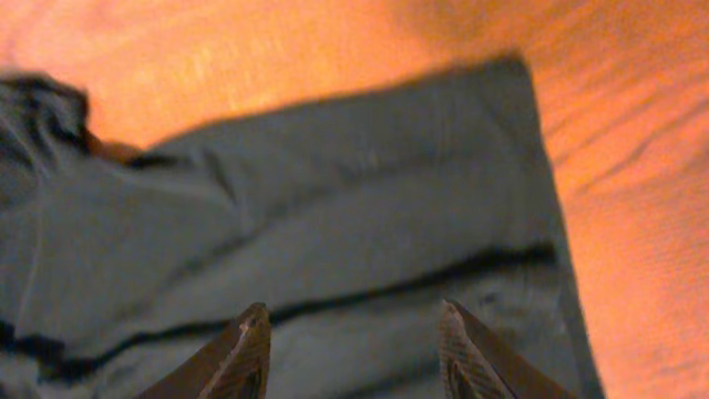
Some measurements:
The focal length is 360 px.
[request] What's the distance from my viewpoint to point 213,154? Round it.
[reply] Approx. 29 centimeters.
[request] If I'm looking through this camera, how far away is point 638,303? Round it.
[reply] Approx. 23 centimeters.
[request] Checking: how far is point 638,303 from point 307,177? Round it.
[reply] Approx. 24 centimeters.
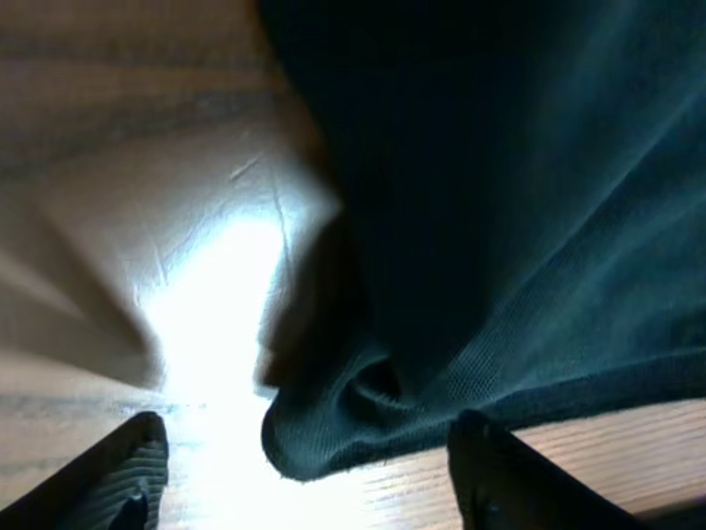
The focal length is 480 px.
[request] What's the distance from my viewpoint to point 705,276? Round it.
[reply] Approx. 13 centimeters.
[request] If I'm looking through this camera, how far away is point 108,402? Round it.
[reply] Approx. 10 centimeters.
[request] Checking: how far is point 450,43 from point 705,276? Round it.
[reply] Approx. 10 centimeters.
